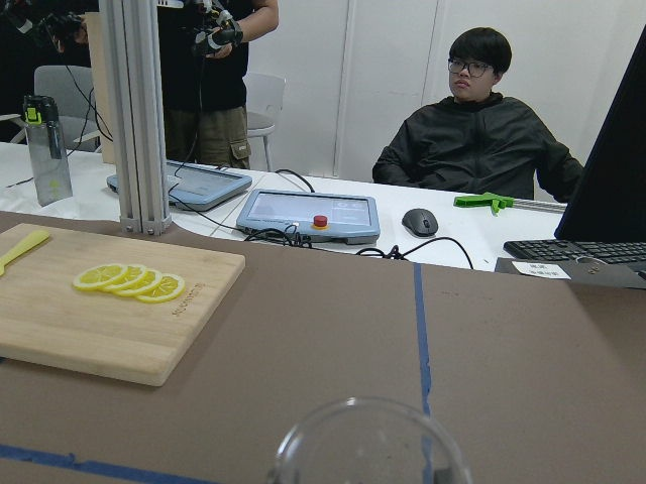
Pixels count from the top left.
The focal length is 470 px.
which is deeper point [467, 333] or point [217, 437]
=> Point [467, 333]
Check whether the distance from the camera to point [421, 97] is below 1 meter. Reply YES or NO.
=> NO
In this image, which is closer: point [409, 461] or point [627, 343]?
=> Point [409, 461]
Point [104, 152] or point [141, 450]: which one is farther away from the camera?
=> Point [104, 152]
